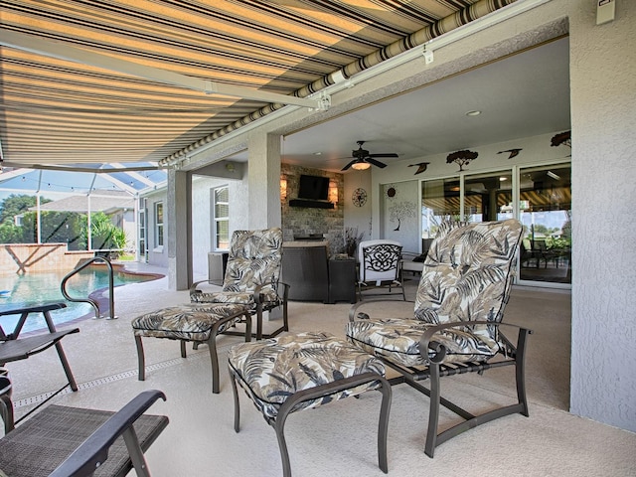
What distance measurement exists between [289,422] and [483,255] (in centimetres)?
155

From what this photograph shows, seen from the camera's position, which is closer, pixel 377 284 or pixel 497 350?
pixel 497 350

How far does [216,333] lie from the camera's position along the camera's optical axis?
2367 mm

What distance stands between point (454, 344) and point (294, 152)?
615 centimetres

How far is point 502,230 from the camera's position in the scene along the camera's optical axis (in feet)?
6.98

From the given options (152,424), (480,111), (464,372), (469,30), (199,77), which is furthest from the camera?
(480,111)

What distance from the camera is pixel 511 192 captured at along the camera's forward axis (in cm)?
673

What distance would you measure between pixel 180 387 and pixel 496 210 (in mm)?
6734

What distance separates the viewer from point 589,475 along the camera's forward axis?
1.50 metres

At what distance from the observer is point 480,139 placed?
6480 millimetres

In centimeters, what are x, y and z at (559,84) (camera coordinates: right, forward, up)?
(284, 400, 180)

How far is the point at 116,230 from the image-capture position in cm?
1425

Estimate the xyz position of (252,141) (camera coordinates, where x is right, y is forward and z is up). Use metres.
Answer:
(-0.87, 4.57, 1.30)

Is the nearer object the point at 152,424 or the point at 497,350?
the point at 152,424

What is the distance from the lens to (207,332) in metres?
2.40

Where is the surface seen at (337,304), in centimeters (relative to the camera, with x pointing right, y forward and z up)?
(29, 518, -100)

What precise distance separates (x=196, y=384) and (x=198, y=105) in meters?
2.89

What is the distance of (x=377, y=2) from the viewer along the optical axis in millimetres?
2195

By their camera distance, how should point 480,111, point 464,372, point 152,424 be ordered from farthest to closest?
point 480,111
point 464,372
point 152,424

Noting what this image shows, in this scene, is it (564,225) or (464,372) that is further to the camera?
(564,225)

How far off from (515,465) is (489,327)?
68 cm

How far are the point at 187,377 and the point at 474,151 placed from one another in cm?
680

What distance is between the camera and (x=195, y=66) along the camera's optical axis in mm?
2830
